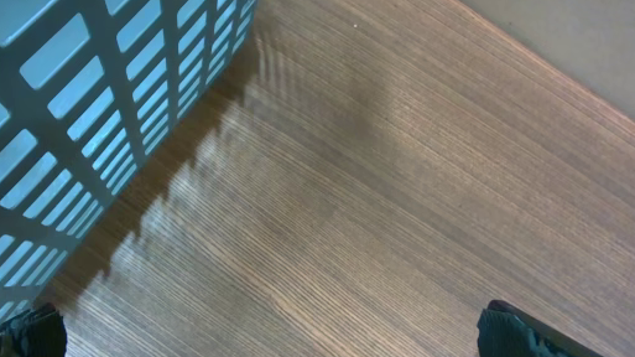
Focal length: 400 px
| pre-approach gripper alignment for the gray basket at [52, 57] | 6.9 cm to the left, then 5.3 cm up |
